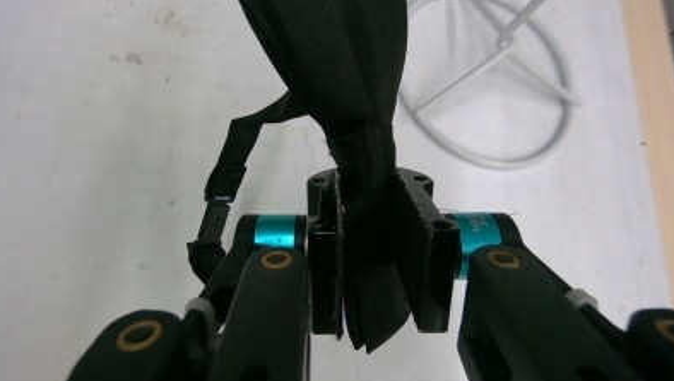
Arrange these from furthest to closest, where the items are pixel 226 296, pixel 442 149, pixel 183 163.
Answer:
pixel 442 149
pixel 183 163
pixel 226 296

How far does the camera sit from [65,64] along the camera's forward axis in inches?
7.44

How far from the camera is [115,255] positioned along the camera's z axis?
17.1cm

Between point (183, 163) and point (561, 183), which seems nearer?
point (183, 163)

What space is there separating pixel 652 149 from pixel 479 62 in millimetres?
157

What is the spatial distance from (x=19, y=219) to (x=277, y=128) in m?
0.129

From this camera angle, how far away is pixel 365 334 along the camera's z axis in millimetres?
94

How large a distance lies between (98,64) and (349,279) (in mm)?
188

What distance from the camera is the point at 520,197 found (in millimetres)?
234

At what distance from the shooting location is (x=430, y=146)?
0.748 ft

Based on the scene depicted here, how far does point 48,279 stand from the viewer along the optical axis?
16.2cm

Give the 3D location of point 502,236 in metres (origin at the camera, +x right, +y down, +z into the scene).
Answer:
(0.033, 0.009, 0.074)

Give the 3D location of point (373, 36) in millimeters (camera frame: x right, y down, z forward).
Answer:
(8, -34, 81)

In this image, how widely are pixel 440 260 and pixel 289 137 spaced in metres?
0.151

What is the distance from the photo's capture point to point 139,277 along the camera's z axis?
0.171 metres

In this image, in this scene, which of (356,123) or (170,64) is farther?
(170,64)

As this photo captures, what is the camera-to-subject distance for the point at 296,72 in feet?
0.249

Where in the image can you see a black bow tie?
[342,86]
